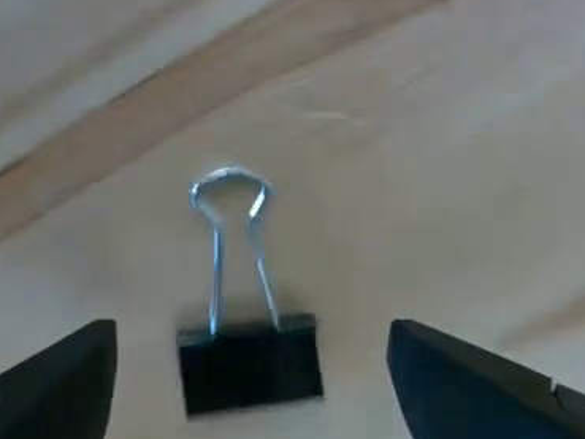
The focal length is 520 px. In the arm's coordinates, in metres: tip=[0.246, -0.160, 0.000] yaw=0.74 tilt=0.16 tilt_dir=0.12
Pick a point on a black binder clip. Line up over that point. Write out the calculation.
Black binder clip: pixel (248, 360)
Where the gripper would land: (248, 298)
Error right in the image ≈ 0.000 m
Error up in the image ≈ -0.019 m
Image right, in the arm's axes = (cos(yaw), sin(yaw)) = (cos(0.74), sin(0.74)) = (0.738, 0.674)
Image up, in the arm's axes = (-sin(yaw), cos(yaw)) = (-0.674, 0.738)
Move = error right × image right + error up × image up = 0.000 × (0.738, 0.674) + (-0.019) × (-0.674, 0.738) = (0.013, -0.014) m
Target = tip + move = (0.246, -0.160) + (0.013, -0.014) = (0.259, -0.174) m
Length of the move = √(0.013² + (-0.014)²) = 0.019 m
Lined up to begin with (within 0.02 m)? 0.019 < 0.02, so yes
